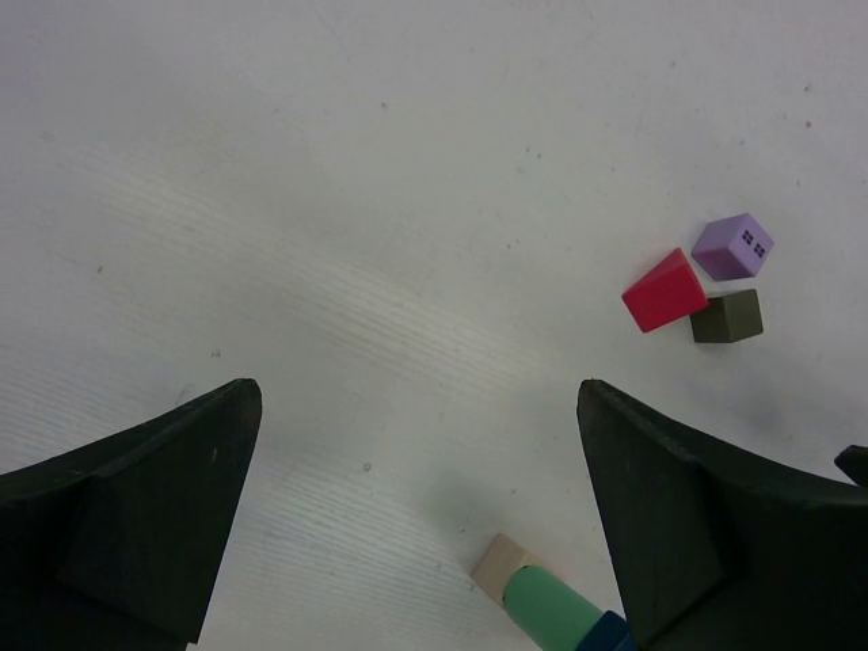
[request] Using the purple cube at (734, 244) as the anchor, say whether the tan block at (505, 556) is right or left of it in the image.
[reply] left
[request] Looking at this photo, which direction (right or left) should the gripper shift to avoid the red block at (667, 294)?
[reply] left
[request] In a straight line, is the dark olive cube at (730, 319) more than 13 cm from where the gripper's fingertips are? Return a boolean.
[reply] true
